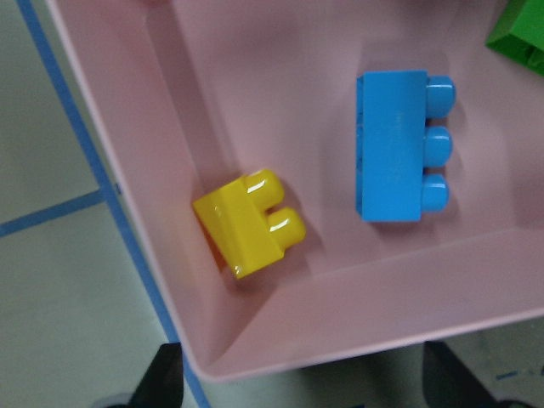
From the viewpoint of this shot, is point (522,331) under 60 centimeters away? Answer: yes
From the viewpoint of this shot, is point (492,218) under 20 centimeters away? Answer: no
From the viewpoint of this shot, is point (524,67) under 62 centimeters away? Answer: yes
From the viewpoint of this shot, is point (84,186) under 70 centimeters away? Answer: yes
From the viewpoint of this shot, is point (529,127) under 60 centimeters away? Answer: yes
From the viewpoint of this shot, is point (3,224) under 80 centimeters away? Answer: yes
